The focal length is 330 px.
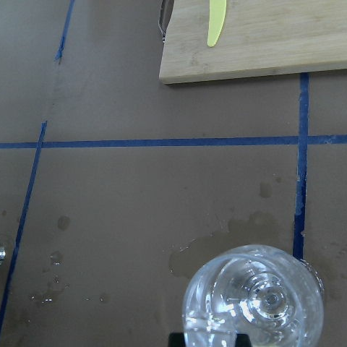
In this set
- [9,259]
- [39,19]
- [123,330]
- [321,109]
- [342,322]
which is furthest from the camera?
[39,19]

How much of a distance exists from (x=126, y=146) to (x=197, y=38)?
0.571 ft

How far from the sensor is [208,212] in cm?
39.5

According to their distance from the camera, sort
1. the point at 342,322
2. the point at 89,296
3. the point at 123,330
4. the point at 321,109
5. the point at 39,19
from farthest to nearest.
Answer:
the point at 39,19, the point at 89,296, the point at 123,330, the point at 321,109, the point at 342,322

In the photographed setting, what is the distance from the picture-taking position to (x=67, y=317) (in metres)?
0.440

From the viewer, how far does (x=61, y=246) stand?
47.3 cm

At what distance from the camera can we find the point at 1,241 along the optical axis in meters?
0.524

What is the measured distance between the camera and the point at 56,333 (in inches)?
17.36

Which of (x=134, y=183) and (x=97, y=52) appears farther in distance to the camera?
(x=97, y=52)

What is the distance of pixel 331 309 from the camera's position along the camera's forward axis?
31.8cm

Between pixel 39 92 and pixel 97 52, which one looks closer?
pixel 97 52

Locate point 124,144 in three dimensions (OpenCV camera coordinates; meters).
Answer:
(-0.069, -0.040, 0.472)

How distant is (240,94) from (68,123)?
0.274 metres

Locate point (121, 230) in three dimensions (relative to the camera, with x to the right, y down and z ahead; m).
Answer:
(-0.067, 0.074, 0.439)

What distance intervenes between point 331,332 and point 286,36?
0.323 m

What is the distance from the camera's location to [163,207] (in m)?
0.422

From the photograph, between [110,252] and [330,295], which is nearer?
[330,295]

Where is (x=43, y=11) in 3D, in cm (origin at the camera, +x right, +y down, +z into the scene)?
(-24.3, -30.4, 62.9)

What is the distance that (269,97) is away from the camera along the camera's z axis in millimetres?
399

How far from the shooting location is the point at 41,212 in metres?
0.506

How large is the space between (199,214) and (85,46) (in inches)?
13.86

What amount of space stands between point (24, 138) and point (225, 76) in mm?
349

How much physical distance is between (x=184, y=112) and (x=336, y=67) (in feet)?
0.613
